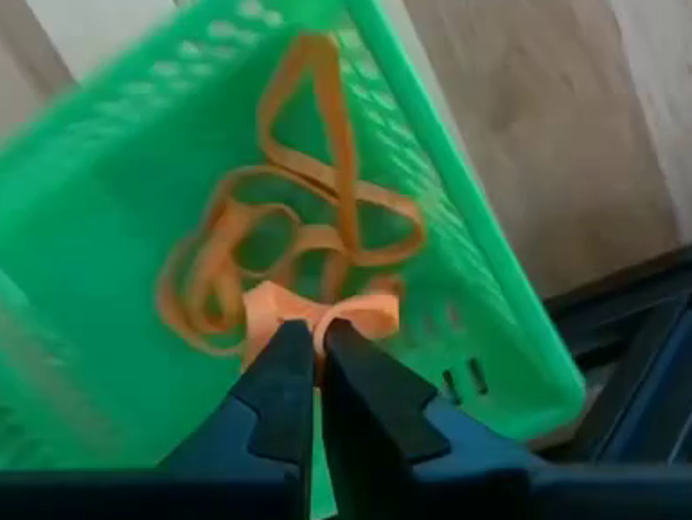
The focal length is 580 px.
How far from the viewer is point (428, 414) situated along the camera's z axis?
2.80 inches

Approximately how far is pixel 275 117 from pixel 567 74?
0.248 feet

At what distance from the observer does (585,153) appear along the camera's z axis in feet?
0.544

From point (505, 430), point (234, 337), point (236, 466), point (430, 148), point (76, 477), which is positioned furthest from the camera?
point (234, 337)

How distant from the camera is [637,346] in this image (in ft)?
0.516

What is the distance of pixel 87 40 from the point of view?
0.148 m

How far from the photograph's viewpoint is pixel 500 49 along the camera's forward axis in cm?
15.3

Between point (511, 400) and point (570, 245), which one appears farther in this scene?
point (570, 245)

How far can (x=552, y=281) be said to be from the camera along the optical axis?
0.596ft

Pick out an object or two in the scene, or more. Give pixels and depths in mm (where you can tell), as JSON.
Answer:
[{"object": "green basket", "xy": [4, 335], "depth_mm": 169}, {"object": "orange band", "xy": [313, 310]}]

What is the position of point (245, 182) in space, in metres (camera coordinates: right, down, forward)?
(-0.028, -0.022, 0.161)

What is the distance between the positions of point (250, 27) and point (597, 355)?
12.6cm

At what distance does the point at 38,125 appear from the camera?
0.339ft

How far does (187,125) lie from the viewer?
15.5cm

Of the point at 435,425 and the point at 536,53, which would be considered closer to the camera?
the point at 435,425

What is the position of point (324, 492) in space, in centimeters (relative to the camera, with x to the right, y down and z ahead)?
(-0.6, 5.8, 14.9)

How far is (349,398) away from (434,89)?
103 mm

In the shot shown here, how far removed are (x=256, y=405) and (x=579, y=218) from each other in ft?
0.432
